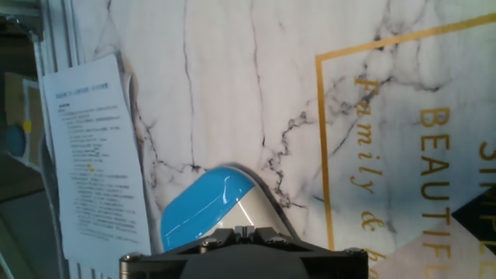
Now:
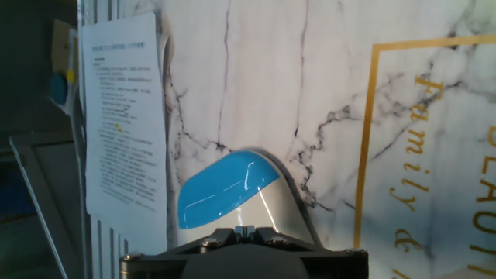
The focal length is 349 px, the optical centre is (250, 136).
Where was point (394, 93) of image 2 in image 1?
[340, 95]
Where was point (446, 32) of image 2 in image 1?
[372, 36]
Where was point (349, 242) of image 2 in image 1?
[324, 232]
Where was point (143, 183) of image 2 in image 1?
[122, 217]
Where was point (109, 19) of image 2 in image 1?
[70, 66]
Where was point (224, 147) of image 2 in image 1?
[199, 168]
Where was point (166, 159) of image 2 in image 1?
[143, 189]
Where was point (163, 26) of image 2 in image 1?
[125, 65]
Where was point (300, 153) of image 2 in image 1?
[269, 160]
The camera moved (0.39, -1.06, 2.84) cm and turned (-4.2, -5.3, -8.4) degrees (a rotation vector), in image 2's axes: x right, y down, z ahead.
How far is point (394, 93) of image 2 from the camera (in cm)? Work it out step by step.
Same point in image 1: (340, 95)
Lens distortion: small
With the camera's turn undone = (340, 95) rotated by (4.2, 5.3, 8.4) degrees = (384, 84)
Parallax in x = 384 − 394 = -10 px
Pixels from centre = 384 − 250 = 134 px
Depth = (focal length × move right − pixels from centre × move ahead) ÷ parallax = (349 × 0.39 − 134 × 2.84) ÷ (-10) = (136.11 − 380.56) ÷ (-10) = -244.45 ÷ (-10) = 24.4 cm
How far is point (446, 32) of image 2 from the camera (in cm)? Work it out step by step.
Same point in image 1: (372, 36)
Lens distortion: small
With the camera's turn undone = (372, 36) rotated by (4.2, 5.3, 8.4) degrees = (429, 26)
Parallax in x = 429 − 446 = -17 px
Pixels from centre = 429 − 250 = 179 px
Depth = (focal length × move right − pixels from centre × move ahead) ÷ parallax = (349 × 0.39 − 179 × 2.84) ÷ (-17) = (136.11 − 508.36) ÷ (-17) = -372.25 ÷ (-17) = 21.9 cm
